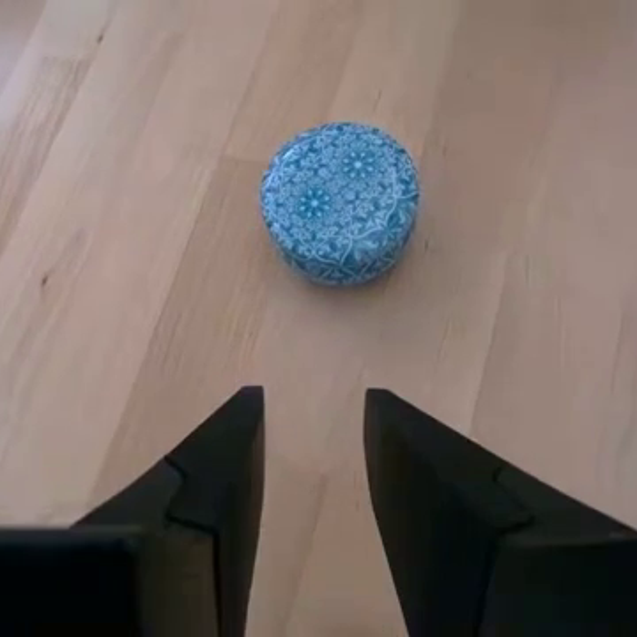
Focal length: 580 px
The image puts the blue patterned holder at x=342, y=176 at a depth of 217 mm.
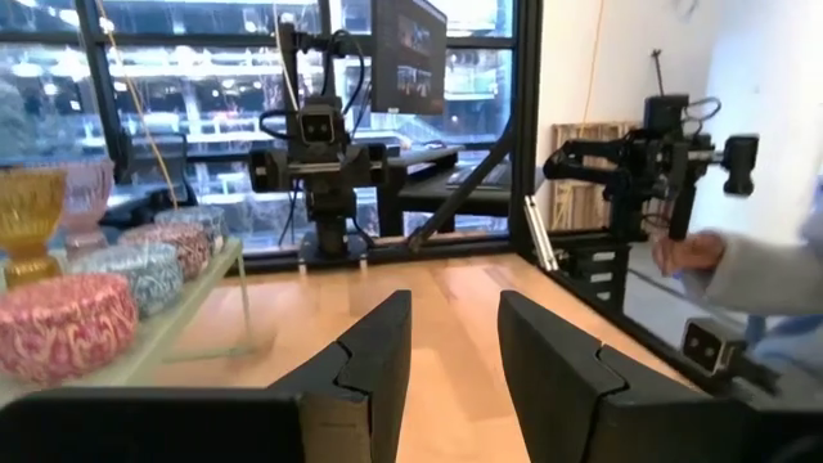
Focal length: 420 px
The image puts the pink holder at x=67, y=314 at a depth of 202 mm.
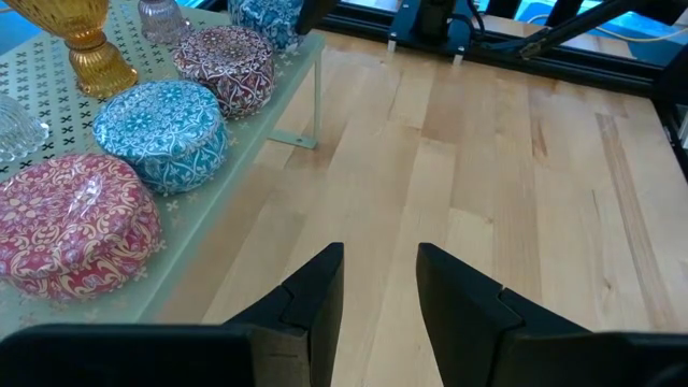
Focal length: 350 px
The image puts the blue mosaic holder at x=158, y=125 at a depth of 176 mm.
